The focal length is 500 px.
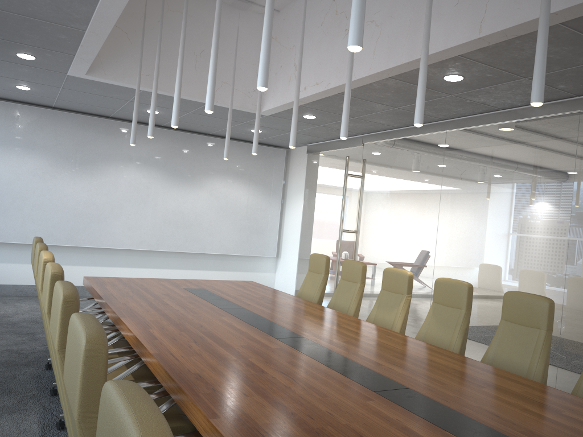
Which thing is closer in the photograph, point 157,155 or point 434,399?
point 434,399

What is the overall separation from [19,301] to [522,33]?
8.58m

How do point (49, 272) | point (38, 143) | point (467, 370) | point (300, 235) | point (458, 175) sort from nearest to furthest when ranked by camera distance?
point (49, 272)
point (467, 370)
point (458, 175)
point (38, 143)
point (300, 235)

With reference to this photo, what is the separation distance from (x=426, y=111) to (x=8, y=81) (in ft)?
20.2

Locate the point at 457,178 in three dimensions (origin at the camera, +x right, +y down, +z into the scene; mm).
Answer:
(2351, -561, 7154)

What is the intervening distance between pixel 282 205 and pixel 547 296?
6.85m

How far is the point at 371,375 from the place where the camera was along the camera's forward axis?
124 inches

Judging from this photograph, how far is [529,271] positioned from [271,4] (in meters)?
4.57

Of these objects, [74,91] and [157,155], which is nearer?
[74,91]

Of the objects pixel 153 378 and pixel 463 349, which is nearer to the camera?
pixel 153 378

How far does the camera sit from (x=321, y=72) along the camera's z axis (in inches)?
253

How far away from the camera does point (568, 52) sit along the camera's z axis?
4409 millimetres

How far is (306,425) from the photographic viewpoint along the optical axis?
2280 mm

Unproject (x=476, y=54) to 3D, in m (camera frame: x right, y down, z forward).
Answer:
(1.71, -1.51, 4.67)

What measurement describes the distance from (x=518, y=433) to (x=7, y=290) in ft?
30.1

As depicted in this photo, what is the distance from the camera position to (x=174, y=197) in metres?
10.4

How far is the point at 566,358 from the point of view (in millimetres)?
5558

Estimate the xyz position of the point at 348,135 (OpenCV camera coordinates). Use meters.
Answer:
(1.06, -1.54, 9.38)

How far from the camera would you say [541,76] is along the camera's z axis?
9.71ft

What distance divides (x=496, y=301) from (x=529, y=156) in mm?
1862

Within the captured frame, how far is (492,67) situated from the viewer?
497 centimetres

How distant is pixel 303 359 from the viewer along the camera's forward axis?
337 centimetres

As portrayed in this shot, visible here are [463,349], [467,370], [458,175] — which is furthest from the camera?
[458,175]
